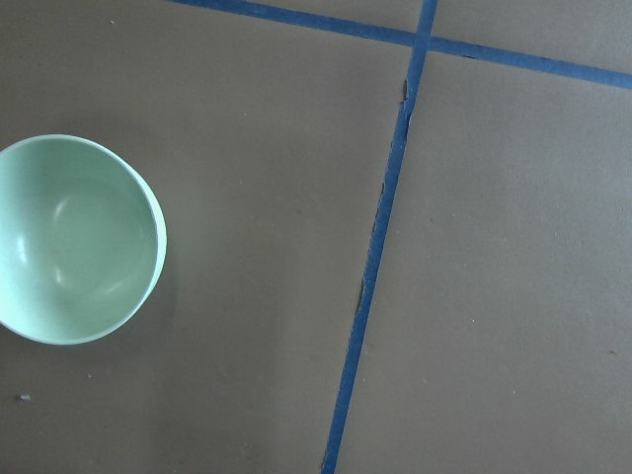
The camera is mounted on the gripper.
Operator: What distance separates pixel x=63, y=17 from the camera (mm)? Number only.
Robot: 342
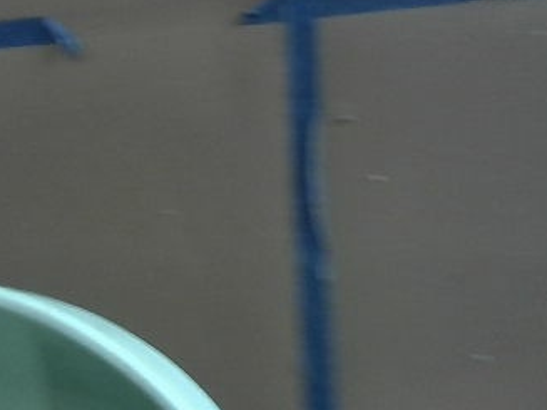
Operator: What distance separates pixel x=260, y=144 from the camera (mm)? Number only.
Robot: 248
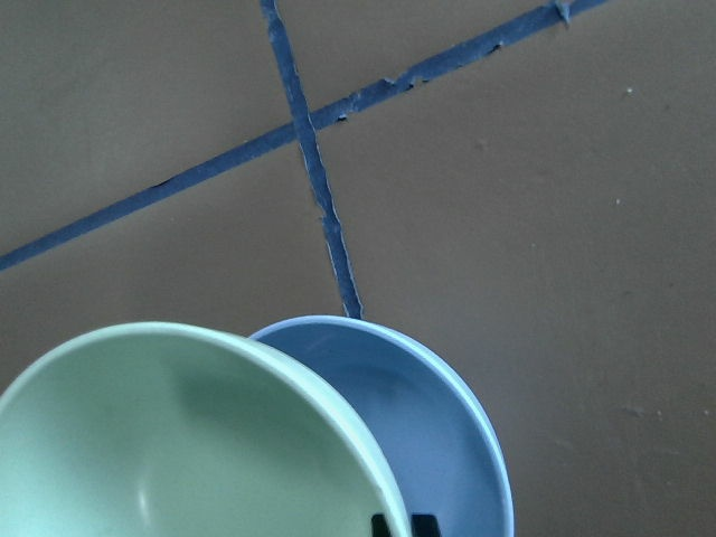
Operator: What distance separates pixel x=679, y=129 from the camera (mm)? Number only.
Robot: 201
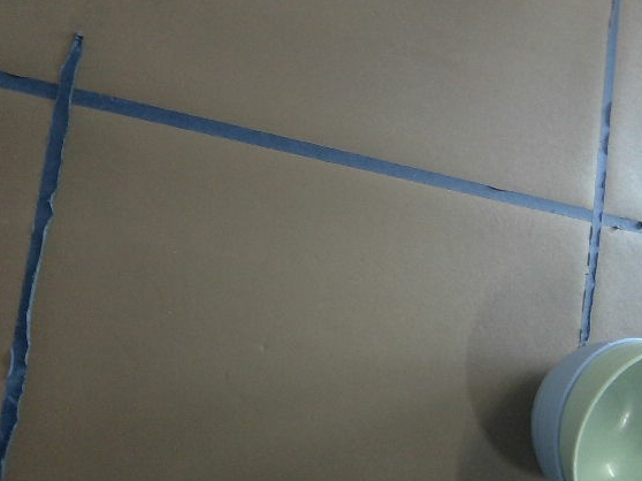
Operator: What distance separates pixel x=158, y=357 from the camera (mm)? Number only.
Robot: 326
